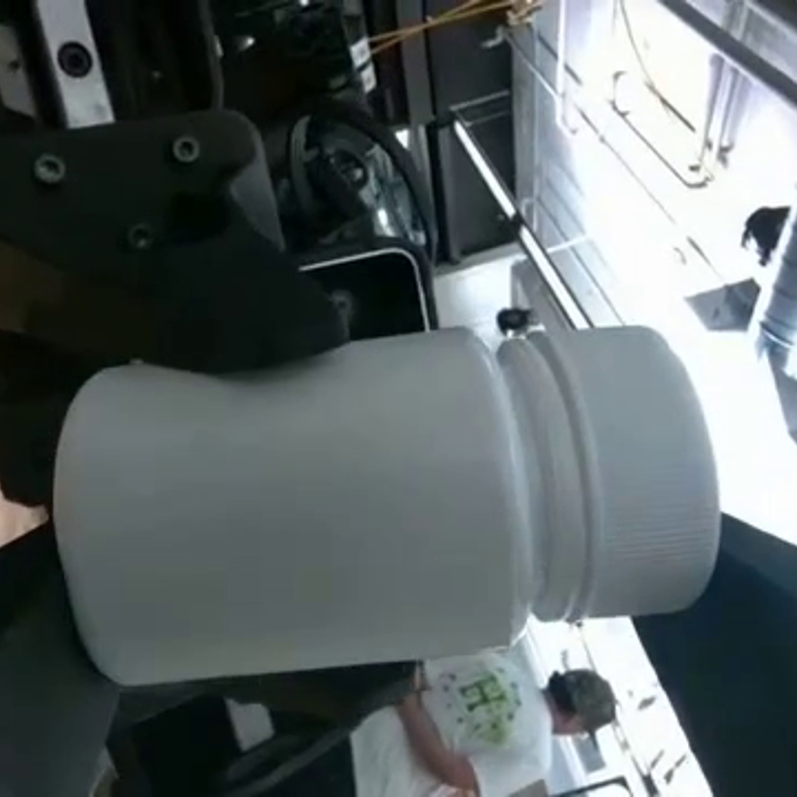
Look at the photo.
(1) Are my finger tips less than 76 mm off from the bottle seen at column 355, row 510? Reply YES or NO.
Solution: YES.
